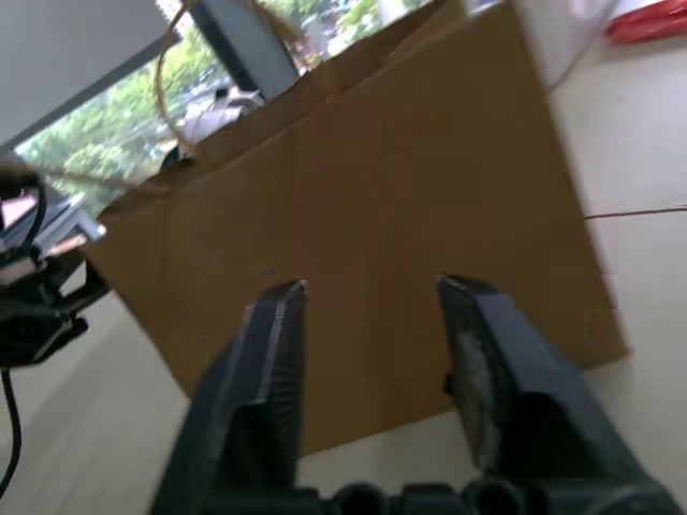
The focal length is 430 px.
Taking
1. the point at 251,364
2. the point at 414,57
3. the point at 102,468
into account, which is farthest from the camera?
the point at 102,468

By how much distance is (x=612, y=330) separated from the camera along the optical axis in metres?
0.167

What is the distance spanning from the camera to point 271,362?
0.215 feet

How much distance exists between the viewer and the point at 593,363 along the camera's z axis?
0.174 meters

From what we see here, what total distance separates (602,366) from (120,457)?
30.0 cm

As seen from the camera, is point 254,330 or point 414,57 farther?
point 414,57

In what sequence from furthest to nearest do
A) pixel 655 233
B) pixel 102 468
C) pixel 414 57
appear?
1. pixel 102 468
2. pixel 655 233
3. pixel 414 57

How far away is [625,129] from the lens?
10.93 inches

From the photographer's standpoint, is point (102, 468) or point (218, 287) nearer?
point (218, 287)

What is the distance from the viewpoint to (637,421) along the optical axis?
0.509 ft

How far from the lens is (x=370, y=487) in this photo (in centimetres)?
6.1

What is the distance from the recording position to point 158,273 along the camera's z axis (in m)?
0.184

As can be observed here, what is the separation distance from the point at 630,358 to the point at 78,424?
386 millimetres

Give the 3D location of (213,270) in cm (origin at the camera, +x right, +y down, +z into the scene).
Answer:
(-5.3, 0.5, 17.9)

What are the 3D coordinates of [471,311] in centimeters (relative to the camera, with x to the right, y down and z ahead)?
(2.4, 1.0, 7.8)

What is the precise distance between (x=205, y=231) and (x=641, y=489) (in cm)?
15.7

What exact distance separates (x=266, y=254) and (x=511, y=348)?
12.0 centimetres

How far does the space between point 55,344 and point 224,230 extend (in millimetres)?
126

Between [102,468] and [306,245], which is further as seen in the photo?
[102,468]

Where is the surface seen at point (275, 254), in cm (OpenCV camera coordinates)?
(-2.5, -0.1, 17.0)

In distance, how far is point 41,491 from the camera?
30.6 cm

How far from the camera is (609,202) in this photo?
23.7cm

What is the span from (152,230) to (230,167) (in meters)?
0.045
